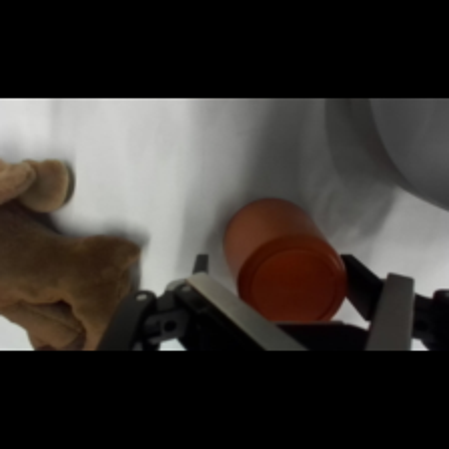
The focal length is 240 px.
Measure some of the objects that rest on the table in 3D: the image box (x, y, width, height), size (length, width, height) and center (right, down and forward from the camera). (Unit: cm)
1. orange cup: [224, 198, 123, 125]; [7.1, 5.8, 6.8]; [3.6, 2.1, 16.6] cm

